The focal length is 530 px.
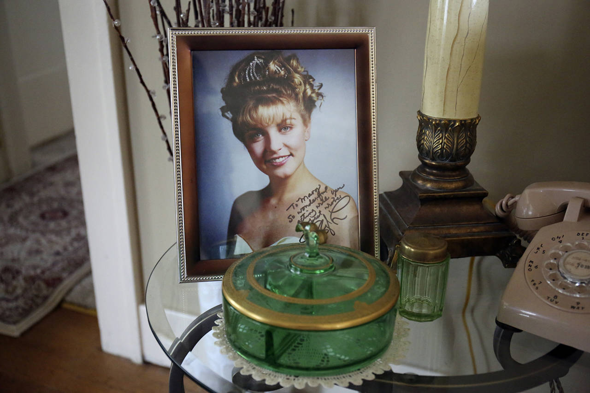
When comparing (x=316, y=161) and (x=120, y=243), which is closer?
(x=316, y=161)

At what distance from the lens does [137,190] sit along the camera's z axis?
4.19ft

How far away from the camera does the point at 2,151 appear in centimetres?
263

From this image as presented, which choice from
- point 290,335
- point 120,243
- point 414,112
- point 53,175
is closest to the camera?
point 290,335

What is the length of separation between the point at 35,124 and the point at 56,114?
18cm

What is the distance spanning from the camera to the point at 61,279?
6.21ft

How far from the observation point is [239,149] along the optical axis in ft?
2.32

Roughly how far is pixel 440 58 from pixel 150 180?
79 cm

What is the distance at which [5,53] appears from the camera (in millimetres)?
2605

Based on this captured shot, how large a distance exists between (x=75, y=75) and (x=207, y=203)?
0.66m

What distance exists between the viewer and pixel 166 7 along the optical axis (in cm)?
104

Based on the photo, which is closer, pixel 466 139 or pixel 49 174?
pixel 466 139

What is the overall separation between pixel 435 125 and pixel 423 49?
0.26 m

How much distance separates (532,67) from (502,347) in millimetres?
483

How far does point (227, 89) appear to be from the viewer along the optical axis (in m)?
0.69

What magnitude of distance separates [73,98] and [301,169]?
72 centimetres

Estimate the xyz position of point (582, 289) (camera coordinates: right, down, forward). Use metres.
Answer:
(0.32, 0.10, 0.59)

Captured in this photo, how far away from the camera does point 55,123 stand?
10.5 feet

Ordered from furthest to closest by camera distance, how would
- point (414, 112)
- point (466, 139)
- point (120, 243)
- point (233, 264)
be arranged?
point (120, 243), point (414, 112), point (466, 139), point (233, 264)

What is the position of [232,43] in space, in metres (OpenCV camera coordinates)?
(-0.08, -0.20, 0.69)

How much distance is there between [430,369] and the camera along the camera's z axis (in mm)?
602

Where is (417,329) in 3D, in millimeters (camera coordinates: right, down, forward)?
(150, 162, 643)
